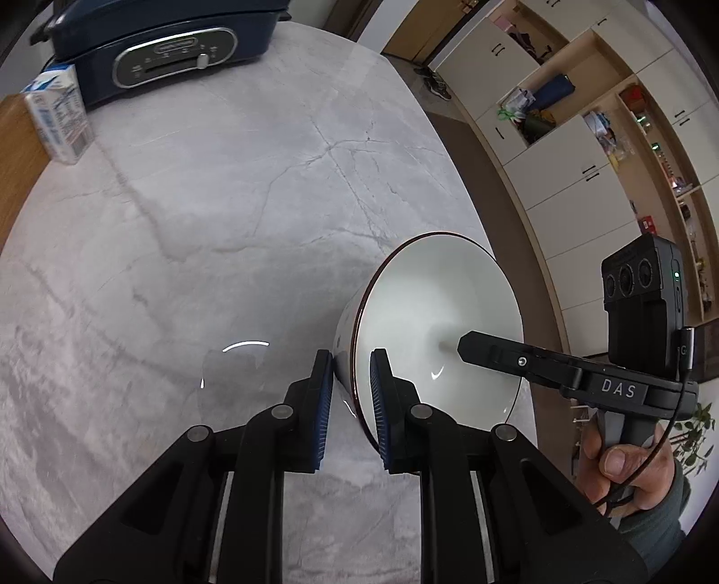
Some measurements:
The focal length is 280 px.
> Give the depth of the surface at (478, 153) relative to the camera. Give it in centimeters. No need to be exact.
205 cm
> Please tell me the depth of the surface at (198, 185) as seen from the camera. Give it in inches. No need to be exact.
9 in
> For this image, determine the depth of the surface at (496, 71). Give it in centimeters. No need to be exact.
167 cm
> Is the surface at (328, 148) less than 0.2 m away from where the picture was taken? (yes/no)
No
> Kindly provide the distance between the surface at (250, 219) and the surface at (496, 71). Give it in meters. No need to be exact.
2.76 m
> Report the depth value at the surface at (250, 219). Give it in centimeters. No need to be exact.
24 cm
